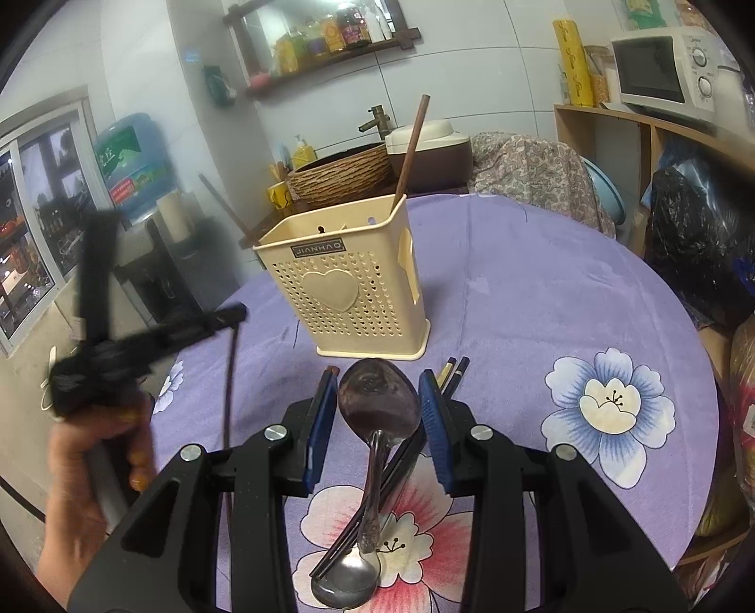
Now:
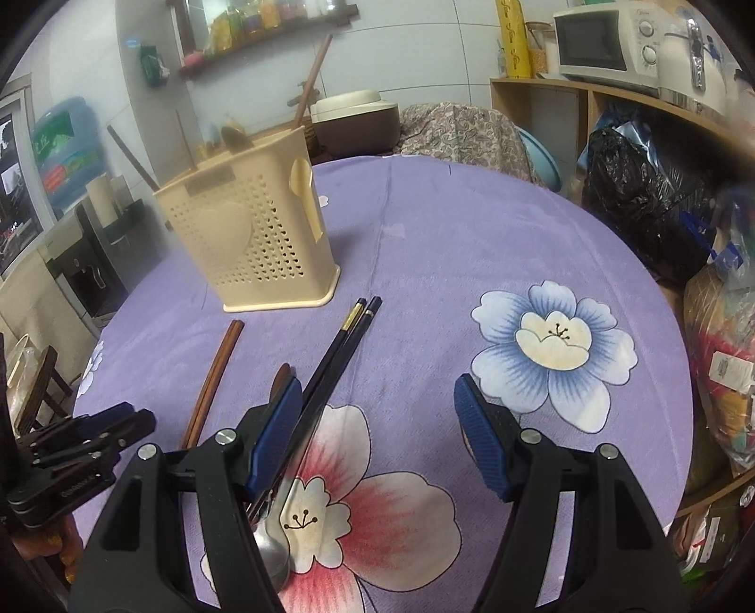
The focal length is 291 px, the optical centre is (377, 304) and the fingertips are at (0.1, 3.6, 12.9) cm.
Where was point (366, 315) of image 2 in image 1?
[456, 375]
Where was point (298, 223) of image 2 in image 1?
[401, 291]
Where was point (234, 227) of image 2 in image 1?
[340, 290]
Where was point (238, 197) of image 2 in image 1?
[347, 266]
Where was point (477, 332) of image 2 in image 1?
[549, 396]
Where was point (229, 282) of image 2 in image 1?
[327, 331]
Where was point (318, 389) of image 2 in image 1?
[414, 440]
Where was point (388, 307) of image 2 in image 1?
[475, 367]
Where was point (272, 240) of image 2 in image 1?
[376, 304]
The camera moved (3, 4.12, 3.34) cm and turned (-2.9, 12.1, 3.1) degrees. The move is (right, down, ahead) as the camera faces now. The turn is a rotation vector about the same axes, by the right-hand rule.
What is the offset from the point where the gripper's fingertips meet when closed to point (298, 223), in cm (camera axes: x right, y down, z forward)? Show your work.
Match in image 1: (401, 291)
Lens distortion: too large to triangulate
Depth by eye ~ 21.6 cm
Right of the camera ~ -6.2 cm
Down from the camera ~ -6.4 cm
From the fingertips = (right, down, depth) - fingertips = (-6.2, -6.4, 21.6) - (0.1, 3.6, 12.9) = (-6.3, -10.0, 8.7) cm
Is that point where the fingertips would close? no
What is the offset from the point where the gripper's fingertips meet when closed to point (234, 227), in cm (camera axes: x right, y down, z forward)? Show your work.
Match in image 1: (340, 290)
Lens distortion: too large to triangulate
Depth by eye ~ 21.5 cm
Right of the camera ~ -11.9 cm
Down from the camera ~ -6.4 cm
From the fingertips = (right, down, depth) - fingertips = (-11.9, -6.4, 21.5) - (0.1, 3.6, 12.9) = (-12.0, -10.0, 8.6) cm
Is that point where the fingertips would close? no
